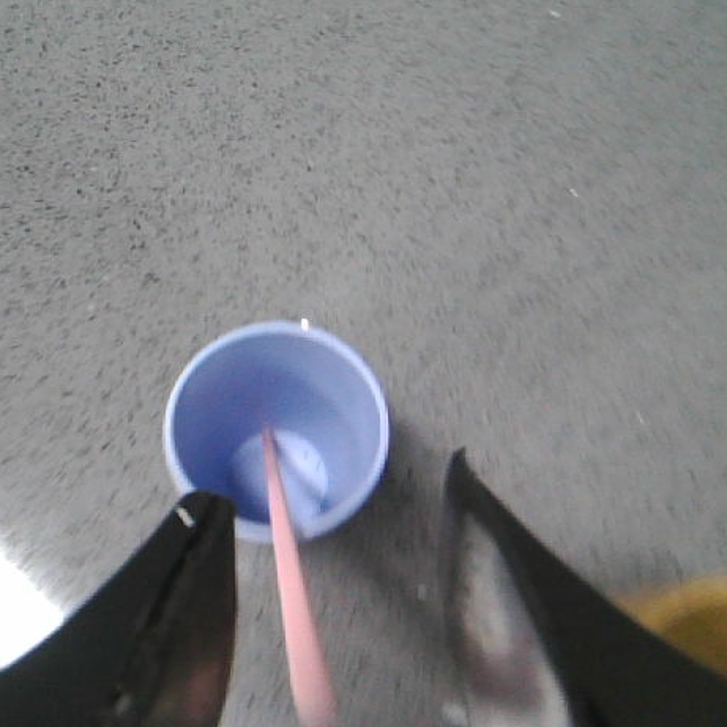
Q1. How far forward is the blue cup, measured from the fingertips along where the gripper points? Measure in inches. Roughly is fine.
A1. 7 inches.

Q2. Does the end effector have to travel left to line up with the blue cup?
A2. Yes.

